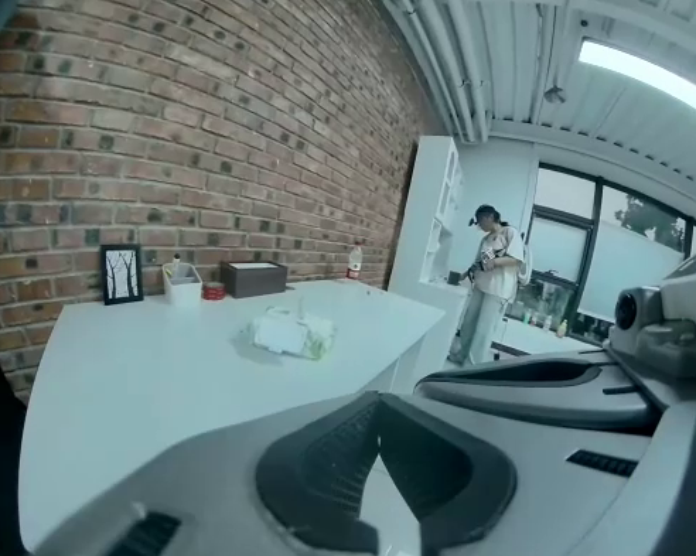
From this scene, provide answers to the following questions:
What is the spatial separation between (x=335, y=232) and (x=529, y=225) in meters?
2.430

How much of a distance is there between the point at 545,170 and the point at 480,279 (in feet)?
6.610

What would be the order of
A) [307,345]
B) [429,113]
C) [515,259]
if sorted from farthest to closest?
[429,113] > [515,259] > [307,345]

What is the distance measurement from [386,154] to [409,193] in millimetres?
359

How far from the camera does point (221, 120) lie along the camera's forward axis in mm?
546

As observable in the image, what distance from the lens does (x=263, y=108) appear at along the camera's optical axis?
631mm

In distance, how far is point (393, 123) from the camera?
1.245 m

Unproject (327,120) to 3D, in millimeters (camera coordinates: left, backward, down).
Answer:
(109, -856, -708)

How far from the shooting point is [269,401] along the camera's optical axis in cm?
28.5

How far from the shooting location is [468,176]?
2259mm

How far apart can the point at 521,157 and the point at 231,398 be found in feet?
10.687

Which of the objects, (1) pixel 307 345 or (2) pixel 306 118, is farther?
(2) pixel 306 118

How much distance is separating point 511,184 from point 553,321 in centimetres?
186.3

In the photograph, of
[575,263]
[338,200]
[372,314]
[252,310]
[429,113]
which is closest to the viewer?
[252,310]

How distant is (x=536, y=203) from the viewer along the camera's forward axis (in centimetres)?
202.6

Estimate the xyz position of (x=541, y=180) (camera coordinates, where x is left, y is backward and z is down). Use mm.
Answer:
(-2424, -1967, -1315)

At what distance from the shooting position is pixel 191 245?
1.976ft

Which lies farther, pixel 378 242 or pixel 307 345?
pixel 378 242

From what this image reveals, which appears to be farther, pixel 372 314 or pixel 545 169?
pixel 545 169

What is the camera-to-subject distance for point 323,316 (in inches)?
25.45

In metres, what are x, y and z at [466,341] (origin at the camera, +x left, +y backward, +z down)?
(-1.192, -1.906, 0.649)

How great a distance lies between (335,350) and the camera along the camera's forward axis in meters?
0.467

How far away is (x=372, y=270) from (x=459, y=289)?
2.295 ft
